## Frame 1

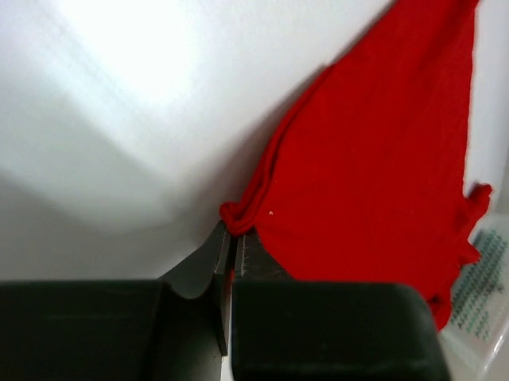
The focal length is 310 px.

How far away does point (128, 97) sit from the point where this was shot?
Roughly 0.110 m.
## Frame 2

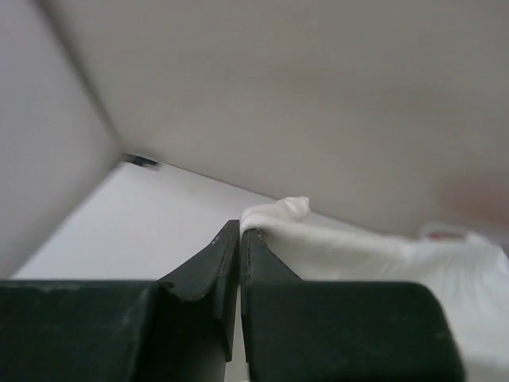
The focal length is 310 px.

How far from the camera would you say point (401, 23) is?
Point (401, 23) sits about 0.413 m away.
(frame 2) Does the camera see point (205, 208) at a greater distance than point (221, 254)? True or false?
true
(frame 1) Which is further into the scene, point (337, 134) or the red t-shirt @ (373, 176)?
The more distant is the red t-shirt @ (373, 176).
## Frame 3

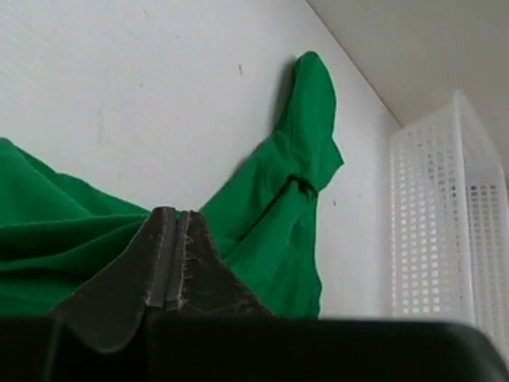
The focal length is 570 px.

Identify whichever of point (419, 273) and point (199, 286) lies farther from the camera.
My answer is point (419, 273).
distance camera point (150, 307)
Around 0.084 m.
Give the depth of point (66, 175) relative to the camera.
Roughly 0.335 m from the viewpoint.
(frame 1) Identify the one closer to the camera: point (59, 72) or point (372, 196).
Point (59, 72) is in front.
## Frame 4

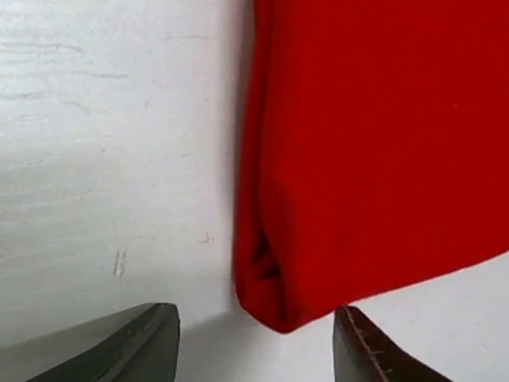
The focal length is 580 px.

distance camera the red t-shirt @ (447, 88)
I'd say 0.206 m.
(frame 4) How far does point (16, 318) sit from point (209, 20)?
Roughly 0.082 m in a straight line.
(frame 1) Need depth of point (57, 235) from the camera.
Depth: 0.111 m.
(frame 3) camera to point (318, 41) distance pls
I'd say 0.675 m.
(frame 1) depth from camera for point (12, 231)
0.101 m.
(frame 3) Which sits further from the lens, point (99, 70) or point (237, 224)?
It would be point (237, 224).
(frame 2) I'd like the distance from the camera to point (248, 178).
That's 0.778 m.
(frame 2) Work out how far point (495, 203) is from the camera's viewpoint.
0.539 m.
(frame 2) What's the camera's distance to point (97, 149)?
Close to 0.862 m.
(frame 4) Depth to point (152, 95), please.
Close to 0.136 m.
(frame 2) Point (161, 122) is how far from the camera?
Point (161, 122) sits about 0.776 m away.
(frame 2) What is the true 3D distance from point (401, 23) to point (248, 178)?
The distance is about 0.461 m.
